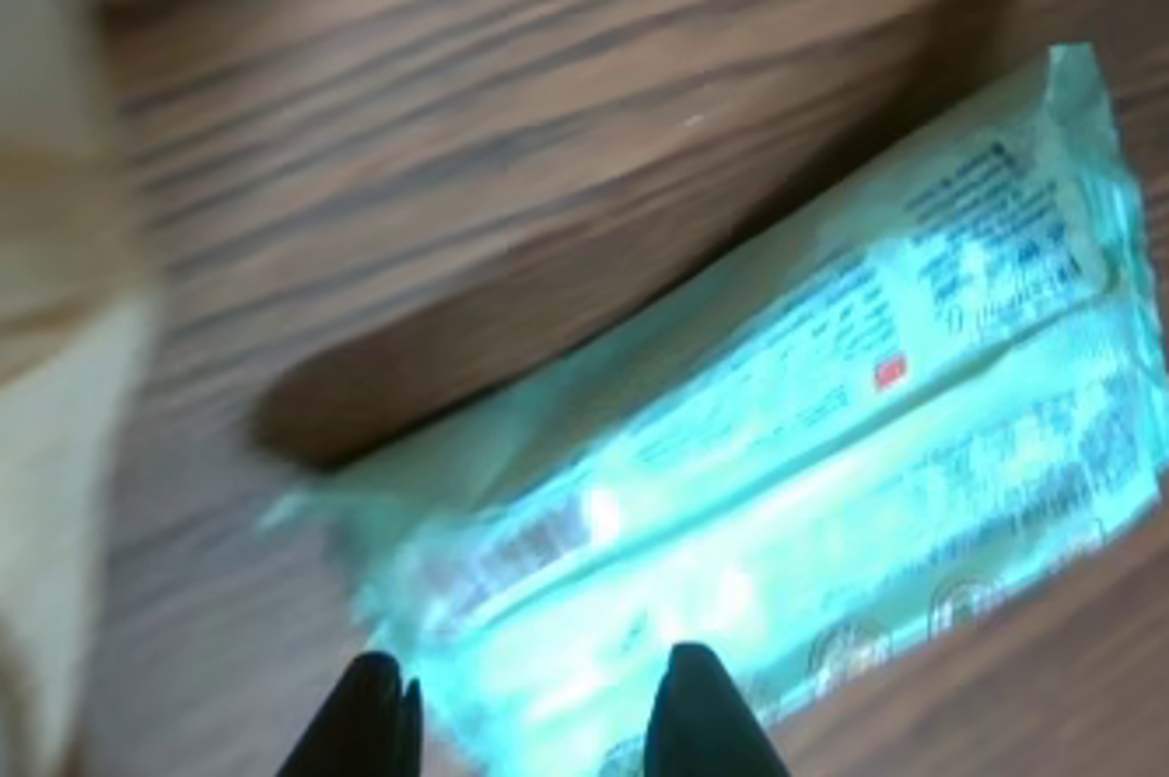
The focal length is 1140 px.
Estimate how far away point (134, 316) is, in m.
0.128
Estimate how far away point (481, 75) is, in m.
0.150
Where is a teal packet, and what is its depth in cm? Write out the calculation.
Location: (869, 428)
Edge pixels: (688, 285), (903, 649)
Apparent span = √((903 − 688)² + (649 − 285)²) = 423 px
Real span ≈ 6.5 cm
Depth = focal length × real span ÷ apparent span = 1140 × 6.5 ÷ 423 = 17.5 cm
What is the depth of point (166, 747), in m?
0.171
